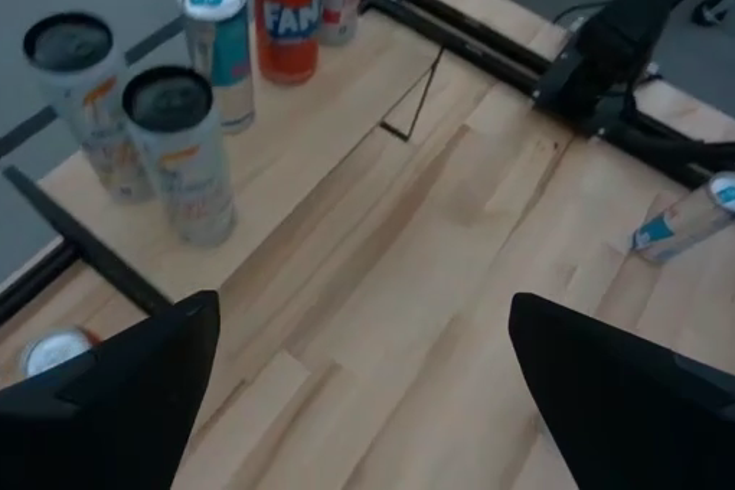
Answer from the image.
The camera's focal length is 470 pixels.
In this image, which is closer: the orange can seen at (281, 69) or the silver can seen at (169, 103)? The silver can.
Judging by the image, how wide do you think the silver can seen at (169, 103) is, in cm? About 5.1 cm.
